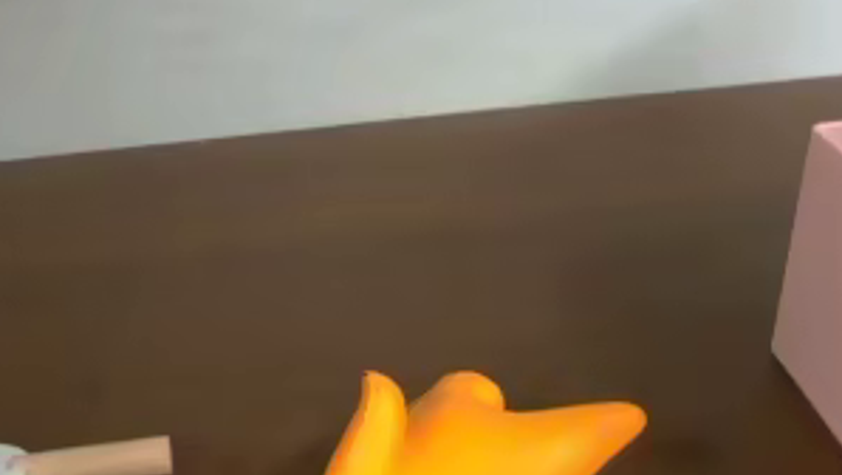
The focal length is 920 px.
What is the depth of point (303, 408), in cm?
37.5
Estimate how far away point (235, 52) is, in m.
0.59
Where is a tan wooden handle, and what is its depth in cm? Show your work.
Position in the image: (120, 462)
Edges: (28, 474), (170, 454)
Size in pixels = sqrt((170 - 28)**2 + (474 - 454)**2) = 143 px
Real size ~ 5.2 cm
Depth = focal length * real size / size in pixels = 920 * 5.2 / 143 = 33.5 cm
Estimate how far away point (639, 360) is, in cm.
38.2
